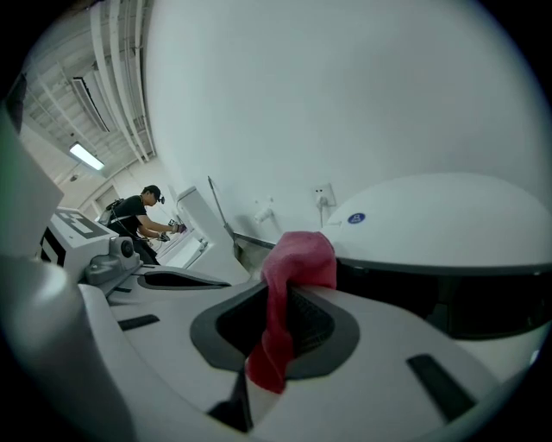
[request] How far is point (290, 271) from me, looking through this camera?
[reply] about 97 mm
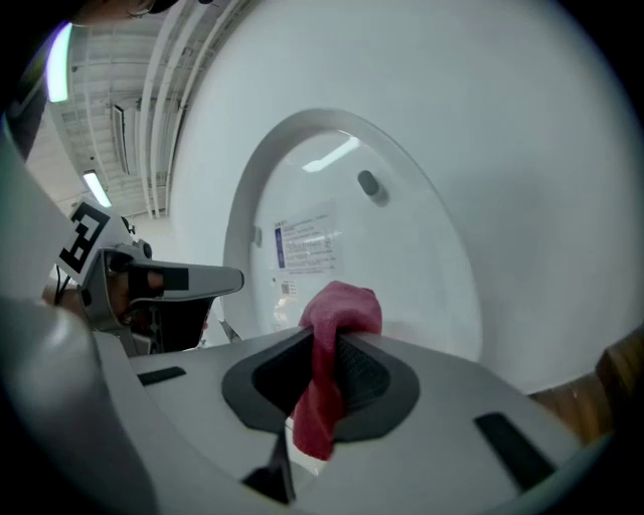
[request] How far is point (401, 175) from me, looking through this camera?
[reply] about 161 mm
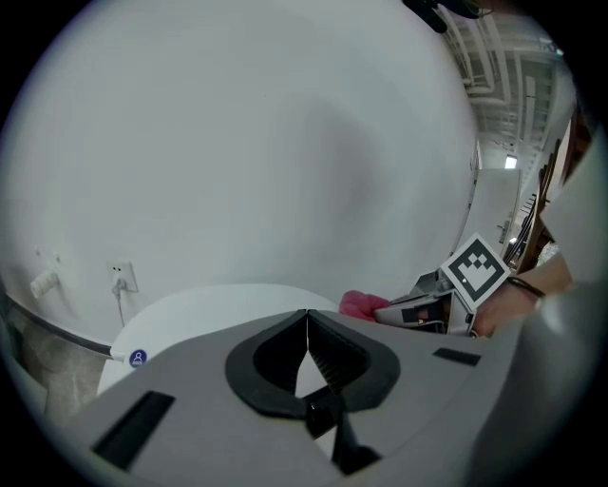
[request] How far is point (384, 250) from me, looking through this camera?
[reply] about 510 mm
